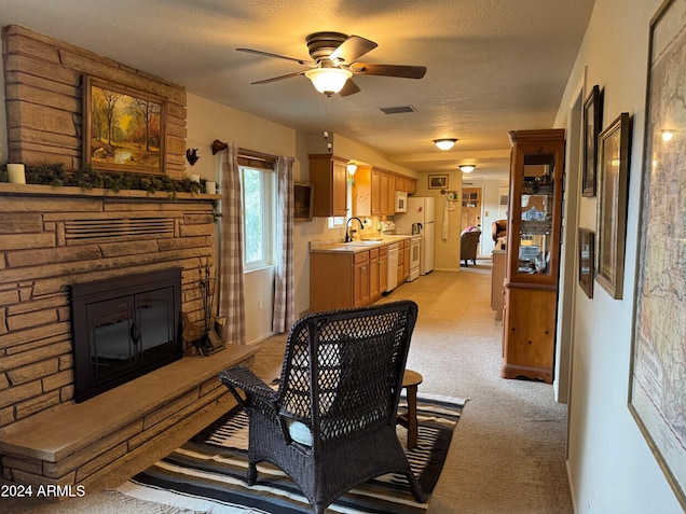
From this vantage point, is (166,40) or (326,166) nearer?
(166,40)

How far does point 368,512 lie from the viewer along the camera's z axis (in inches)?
86.5

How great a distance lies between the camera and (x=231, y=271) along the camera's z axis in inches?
168

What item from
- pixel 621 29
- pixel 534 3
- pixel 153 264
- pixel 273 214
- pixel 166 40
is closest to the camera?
pixel 621 29

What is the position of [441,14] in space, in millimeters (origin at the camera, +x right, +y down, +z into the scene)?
(498, -1225, 2301)

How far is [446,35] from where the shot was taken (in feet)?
8.41

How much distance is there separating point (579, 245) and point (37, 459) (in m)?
2.94

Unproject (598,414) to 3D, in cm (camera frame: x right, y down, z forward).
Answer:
(96, 59, 171)

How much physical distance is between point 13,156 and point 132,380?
1579mm

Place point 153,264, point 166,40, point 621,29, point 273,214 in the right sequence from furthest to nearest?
point 273,214 > point 153,264 > point 166,40 > point 621,29

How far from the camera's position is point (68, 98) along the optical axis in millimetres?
2795

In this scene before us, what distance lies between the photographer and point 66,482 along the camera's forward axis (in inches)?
90.0

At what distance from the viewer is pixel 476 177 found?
41.9ft

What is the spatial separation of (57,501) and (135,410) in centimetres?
56

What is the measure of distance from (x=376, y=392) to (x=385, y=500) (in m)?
0.58

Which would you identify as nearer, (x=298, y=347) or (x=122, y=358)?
(x=298, y=347)

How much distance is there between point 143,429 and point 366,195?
5407mm

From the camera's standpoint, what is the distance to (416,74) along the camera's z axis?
8.24 ft

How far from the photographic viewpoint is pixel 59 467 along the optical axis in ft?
7.39

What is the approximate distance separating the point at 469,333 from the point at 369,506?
11.0ft

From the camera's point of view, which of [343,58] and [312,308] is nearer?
[343,58]

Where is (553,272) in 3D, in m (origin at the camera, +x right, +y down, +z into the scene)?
(1.73, 0.12, 3.74)

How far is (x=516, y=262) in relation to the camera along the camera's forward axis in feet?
12.6
